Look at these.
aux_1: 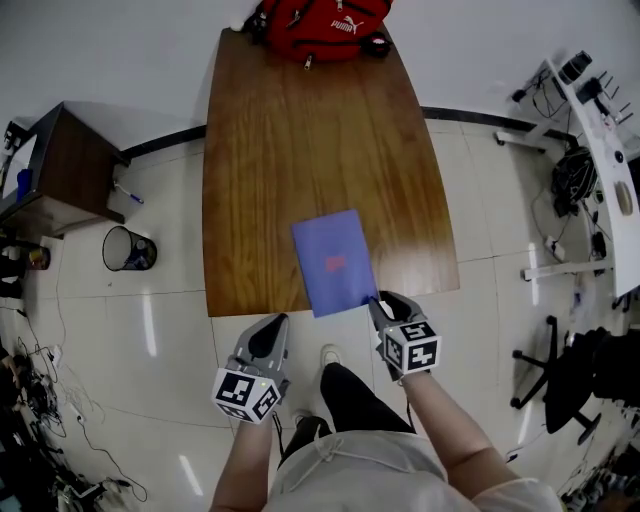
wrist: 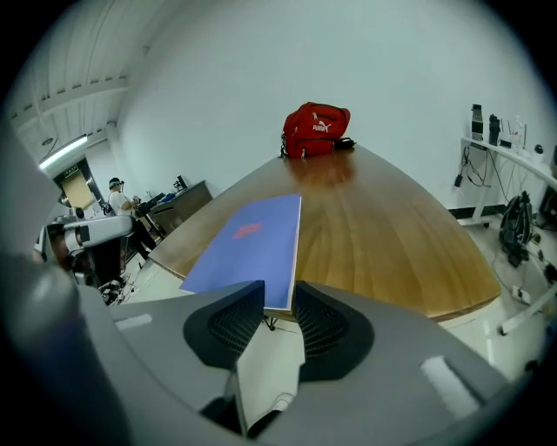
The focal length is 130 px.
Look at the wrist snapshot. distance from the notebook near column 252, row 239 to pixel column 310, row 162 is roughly 449 mm
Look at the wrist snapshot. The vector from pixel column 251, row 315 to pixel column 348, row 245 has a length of 115 mm.
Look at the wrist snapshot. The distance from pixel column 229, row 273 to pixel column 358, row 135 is 995 mm.
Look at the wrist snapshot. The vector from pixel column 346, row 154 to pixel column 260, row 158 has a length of 717 mm.
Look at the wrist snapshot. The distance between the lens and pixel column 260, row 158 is 1003 mm.
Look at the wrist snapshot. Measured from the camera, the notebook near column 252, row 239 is 184 mm away.
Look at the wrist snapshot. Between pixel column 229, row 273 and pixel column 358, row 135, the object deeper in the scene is pixel column 358, row 135.
